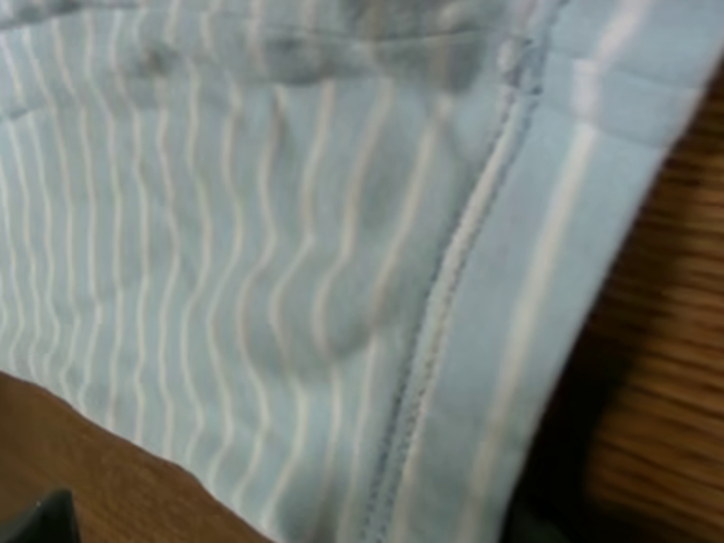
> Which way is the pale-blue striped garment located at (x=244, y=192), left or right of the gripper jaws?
Should be left.
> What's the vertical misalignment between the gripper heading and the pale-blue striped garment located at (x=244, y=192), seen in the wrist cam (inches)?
Shift 1.6 in up to line up.
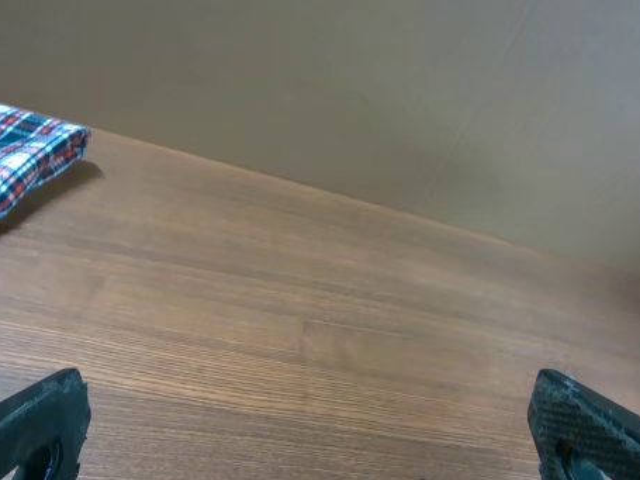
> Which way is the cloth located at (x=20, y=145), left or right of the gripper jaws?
Should be left.
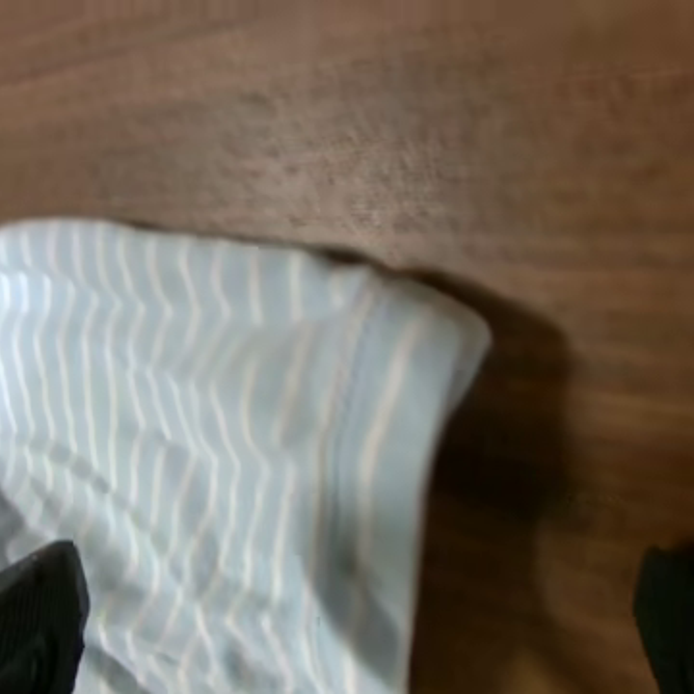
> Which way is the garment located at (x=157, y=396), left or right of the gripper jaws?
Should be left.
